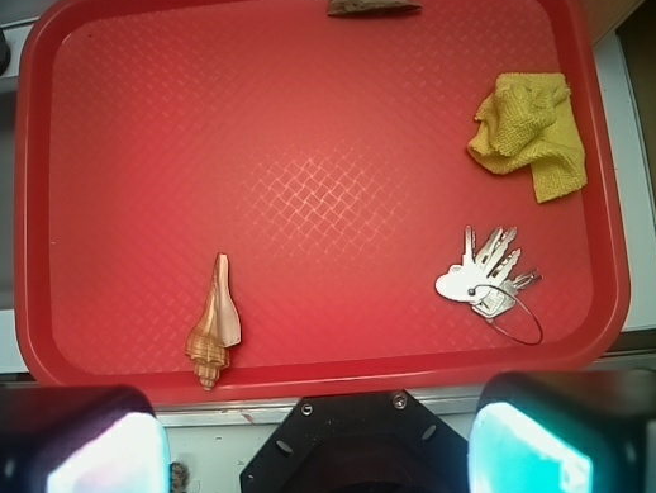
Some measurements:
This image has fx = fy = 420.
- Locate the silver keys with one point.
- [485, 279]
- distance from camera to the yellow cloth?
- It's 29.0 centimetres away.
